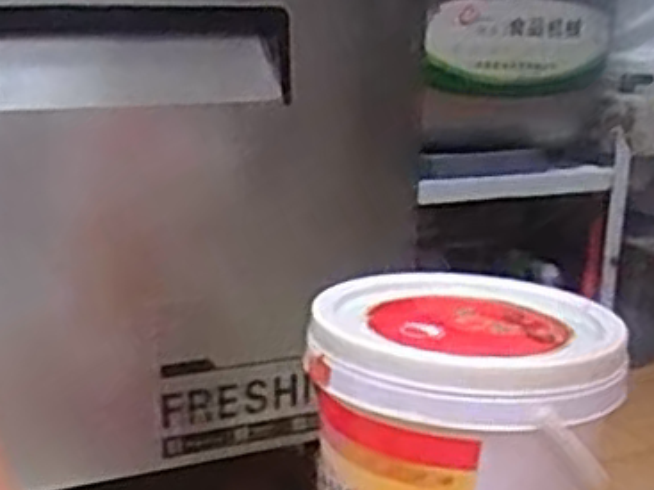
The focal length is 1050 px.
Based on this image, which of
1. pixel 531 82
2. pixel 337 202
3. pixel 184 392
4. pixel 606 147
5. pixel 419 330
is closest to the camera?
pixel 419 330

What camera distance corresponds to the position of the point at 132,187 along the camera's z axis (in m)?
1.369

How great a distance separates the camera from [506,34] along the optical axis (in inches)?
66.99

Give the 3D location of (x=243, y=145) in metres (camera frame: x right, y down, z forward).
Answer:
(-0.108, -0.128, 1.354)

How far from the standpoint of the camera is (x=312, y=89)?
1336 millimetres

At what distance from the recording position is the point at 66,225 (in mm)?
1374

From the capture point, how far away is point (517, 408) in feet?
2.419

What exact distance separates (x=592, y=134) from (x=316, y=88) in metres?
0.760

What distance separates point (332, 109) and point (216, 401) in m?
0.396

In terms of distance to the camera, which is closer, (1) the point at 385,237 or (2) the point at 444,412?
(2) the point at 444,412

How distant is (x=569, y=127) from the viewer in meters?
1.896

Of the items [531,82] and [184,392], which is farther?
[531,82]

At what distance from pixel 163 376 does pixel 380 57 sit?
468mm

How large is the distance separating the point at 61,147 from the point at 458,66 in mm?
665

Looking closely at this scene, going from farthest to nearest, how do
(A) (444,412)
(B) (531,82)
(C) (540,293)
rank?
(B) (531,82) → (C) (540,293) → (A) (444,412)

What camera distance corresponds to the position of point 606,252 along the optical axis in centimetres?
196.5

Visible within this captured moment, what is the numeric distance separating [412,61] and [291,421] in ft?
1.495

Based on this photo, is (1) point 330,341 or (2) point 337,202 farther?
(2) point 337,202

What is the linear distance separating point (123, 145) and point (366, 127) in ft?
1.074

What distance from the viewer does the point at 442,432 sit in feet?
2.435

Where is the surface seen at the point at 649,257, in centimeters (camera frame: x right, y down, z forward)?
(63.1, 2.6, 206.5)

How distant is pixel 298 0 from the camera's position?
1330mm

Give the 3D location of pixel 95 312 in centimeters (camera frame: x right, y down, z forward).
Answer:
(-30.1, 8.8, 135.1)
